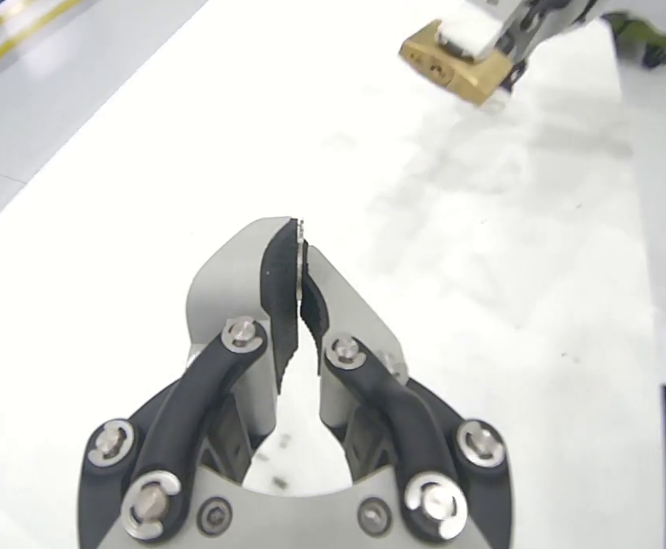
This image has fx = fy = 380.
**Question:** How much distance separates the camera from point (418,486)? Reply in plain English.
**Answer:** Estimated at 6.4 cm.

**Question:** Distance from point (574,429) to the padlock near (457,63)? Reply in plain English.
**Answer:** 24.4 cm

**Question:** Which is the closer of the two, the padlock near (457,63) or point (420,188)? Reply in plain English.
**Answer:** The padlock near (457,63) is closest.

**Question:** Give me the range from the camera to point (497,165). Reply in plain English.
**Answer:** Approximately 38.1 cm.

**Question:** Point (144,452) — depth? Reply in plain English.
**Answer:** That's 6.7 cm.

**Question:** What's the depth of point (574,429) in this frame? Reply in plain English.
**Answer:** Close to 26.1 cm.

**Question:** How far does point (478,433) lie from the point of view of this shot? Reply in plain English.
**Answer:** Maybe 7.9 cm.

